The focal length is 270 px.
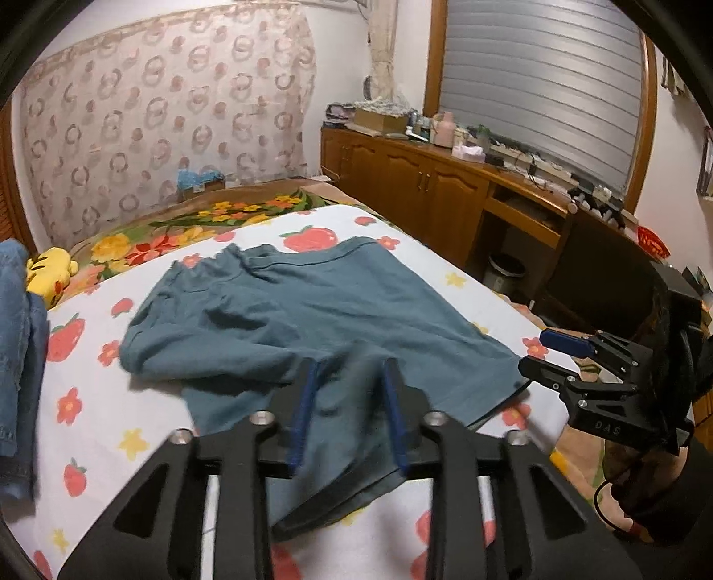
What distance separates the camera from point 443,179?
1.295 m

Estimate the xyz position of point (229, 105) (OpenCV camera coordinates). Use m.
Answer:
(-0.829, -1.348, 1.422)

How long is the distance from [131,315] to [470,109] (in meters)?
1.976

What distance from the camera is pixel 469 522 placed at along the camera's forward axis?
3.9 cm

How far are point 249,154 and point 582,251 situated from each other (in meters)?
2.036

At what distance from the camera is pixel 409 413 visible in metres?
0.081

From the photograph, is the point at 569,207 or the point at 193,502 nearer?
the point at 193,502

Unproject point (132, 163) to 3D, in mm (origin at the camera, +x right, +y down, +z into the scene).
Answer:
(-1450, -916, 1239)

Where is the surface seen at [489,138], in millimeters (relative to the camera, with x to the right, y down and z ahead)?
(843, -980, 1297)

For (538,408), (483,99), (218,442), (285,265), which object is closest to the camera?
(218,442)

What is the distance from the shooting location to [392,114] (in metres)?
1.489

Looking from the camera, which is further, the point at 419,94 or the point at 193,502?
the point at 419,94

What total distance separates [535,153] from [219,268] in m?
1.696

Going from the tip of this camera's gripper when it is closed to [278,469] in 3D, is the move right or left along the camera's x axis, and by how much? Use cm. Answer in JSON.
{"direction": "left", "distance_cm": 1.9}

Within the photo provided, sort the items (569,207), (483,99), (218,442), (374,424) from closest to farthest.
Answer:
(218,442) < (374,424) < (569,207) < (483,99)

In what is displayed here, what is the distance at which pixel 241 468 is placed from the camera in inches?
2.15

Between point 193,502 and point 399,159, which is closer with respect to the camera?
point 193,502

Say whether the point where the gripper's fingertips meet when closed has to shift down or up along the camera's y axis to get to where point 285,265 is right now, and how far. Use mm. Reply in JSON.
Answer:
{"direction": "up", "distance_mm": 76}

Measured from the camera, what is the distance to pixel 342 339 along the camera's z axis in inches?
9.44

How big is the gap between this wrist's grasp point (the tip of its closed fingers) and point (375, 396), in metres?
0.064

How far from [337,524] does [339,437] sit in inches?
2.42

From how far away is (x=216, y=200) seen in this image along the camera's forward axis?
1156 millimetres

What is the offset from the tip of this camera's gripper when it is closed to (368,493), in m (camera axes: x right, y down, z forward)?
(0.012, 0.089, 0.016)

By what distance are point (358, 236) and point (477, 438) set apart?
1.049 ft

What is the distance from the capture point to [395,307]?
274 millimetres

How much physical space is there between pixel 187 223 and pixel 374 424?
3.760 ft

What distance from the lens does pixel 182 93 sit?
1.170 meters
